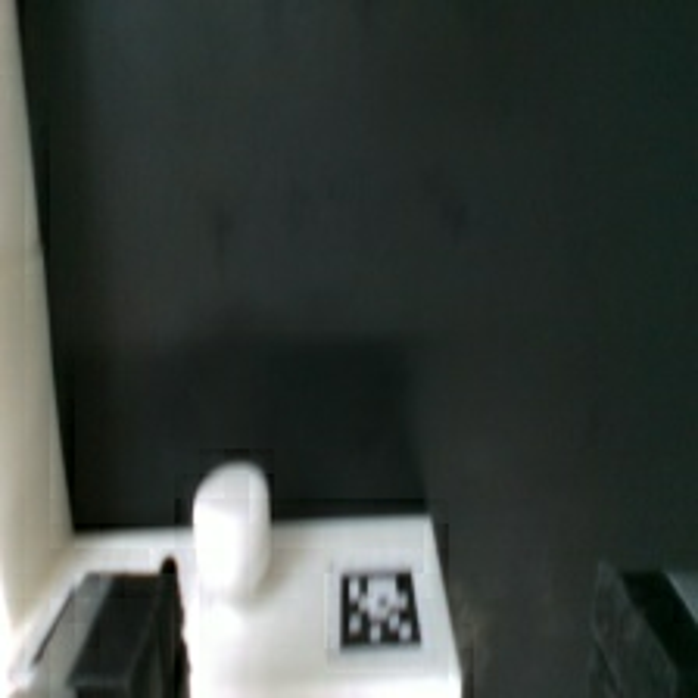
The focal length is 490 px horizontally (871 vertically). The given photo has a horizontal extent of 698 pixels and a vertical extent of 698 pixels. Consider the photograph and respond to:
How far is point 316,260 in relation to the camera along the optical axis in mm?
144

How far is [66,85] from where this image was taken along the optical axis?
0.135m

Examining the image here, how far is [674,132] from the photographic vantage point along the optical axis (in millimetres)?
140

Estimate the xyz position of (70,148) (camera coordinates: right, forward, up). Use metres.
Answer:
(-0.079, 0.137, 0.031)

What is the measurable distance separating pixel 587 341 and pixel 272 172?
9.9cm

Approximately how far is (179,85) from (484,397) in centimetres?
10.3

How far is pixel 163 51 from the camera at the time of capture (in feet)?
0.438

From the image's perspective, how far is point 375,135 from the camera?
13.9 cm

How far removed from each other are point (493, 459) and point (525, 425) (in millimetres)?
11

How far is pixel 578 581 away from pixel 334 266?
0.329ft

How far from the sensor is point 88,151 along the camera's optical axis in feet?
0.452

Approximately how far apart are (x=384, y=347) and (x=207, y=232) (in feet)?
0.182

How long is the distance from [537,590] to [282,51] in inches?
4.94

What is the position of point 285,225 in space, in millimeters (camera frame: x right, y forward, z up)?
(-20, 142, 19)

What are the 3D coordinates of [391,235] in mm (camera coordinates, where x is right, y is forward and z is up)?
(11, 144, 18)

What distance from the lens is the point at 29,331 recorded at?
136 millimetres

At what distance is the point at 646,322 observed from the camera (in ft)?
0.491

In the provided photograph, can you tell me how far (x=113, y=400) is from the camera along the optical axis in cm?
15.0
